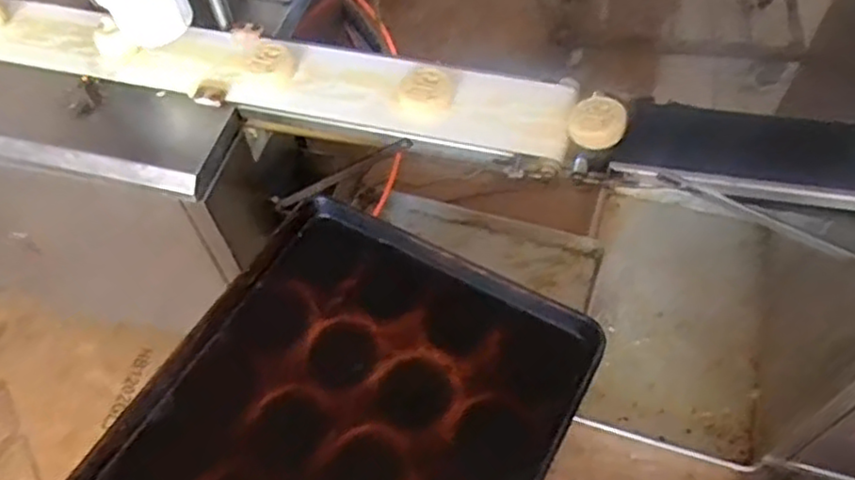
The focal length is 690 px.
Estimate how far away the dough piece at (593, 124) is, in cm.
89.4
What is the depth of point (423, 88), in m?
0.921
